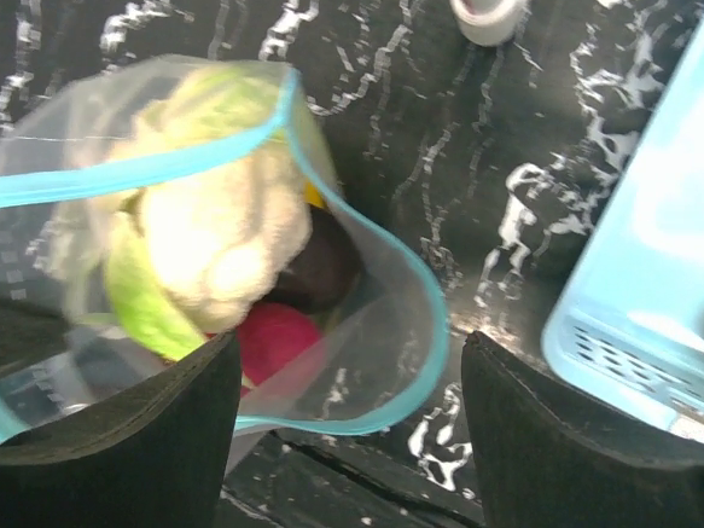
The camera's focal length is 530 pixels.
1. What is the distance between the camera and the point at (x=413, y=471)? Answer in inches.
14 inches.
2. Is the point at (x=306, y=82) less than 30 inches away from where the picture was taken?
Yes.
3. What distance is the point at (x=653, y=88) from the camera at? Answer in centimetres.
29 centimetres.
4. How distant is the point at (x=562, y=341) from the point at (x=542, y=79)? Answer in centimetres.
16 centimetres.
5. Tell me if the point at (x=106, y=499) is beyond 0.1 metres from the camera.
No.
